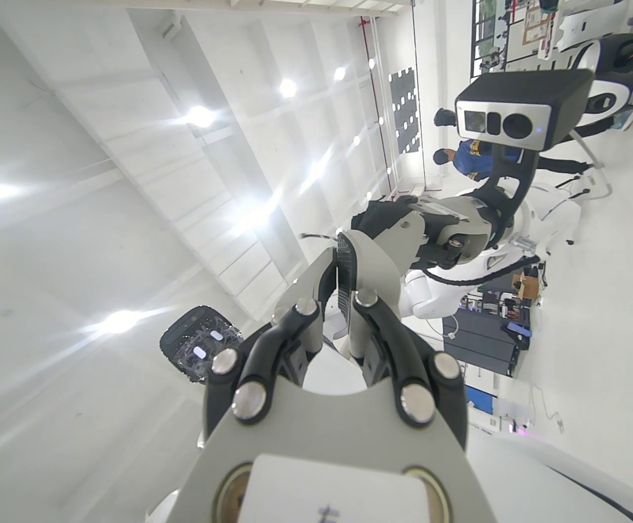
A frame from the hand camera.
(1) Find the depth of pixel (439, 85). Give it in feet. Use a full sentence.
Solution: The distance between the lens and pixel (439, 85) is 19.4 ft.
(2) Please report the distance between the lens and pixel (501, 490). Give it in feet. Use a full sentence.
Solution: Along the camera's viewing axis, pixel (501, 490) is 0.8 ft out.
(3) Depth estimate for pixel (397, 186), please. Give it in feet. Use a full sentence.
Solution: The image puts pixel (397, 186) at a depth of 26.6 ft.
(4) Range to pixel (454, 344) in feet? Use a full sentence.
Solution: Pixel (454, 344) has a depth from the camera of 16.0 ft.
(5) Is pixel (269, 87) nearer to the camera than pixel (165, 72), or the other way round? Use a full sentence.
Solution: Looking at pixel (165, 72) and pixel (269, 87), what sits nearer the lens is pixel (165, 72).
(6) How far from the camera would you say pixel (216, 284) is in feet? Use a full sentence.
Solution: Looking through the camera, pixel (216, 284) is about 13.7 ft away.
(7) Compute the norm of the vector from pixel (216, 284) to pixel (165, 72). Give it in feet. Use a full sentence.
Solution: Measured in 3D, the distance from pixel (216, 284) to pixel (165, 72) is 11.6 ft.
